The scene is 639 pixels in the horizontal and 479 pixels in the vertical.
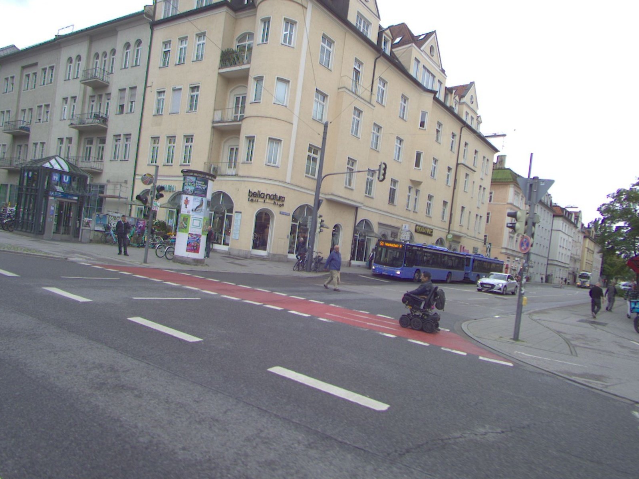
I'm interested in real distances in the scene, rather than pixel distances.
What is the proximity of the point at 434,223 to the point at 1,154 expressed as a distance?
166ft

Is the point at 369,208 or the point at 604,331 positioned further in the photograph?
the point at 369,208

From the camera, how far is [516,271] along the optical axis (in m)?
68.7

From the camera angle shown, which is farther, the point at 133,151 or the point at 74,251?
the point at 133,151

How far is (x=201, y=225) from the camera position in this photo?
715 inches

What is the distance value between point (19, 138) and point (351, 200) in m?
40.2

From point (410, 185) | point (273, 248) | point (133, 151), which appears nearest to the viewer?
point (273, 248)

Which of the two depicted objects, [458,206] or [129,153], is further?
[458,206]

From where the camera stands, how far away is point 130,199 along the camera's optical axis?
33.1 metres

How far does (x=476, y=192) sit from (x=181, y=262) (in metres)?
43.4

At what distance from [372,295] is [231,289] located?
6.09m

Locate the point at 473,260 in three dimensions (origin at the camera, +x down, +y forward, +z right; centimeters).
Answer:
(193, 3802, 1483)

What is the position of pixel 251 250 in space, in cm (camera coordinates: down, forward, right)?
(69, 2545, -441)

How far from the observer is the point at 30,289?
25.3ft

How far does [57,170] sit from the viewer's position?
20.2 m

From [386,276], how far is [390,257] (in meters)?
1.63

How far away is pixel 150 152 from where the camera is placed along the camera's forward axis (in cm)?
3238

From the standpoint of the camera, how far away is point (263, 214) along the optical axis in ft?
99.7

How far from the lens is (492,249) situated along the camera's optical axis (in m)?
63.4

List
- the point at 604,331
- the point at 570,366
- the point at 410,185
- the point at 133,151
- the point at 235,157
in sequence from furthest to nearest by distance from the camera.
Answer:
the point at 410,185 → the point at 133,151 → the point at 235,157 → the point at 604,331 → the point at 570,366

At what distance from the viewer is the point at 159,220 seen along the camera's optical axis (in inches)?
1200

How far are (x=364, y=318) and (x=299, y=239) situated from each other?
62.5ft

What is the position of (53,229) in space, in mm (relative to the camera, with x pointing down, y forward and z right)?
(-476, 20198, -13622)
